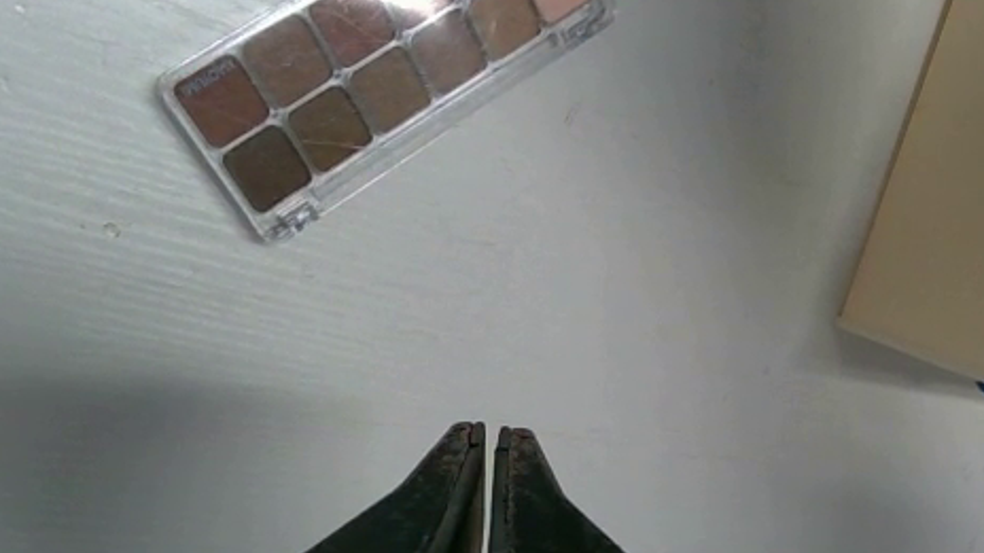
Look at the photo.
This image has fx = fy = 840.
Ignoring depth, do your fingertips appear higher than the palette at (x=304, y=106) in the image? No.
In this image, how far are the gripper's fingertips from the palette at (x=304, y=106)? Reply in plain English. That's about 12.7 centimetres.
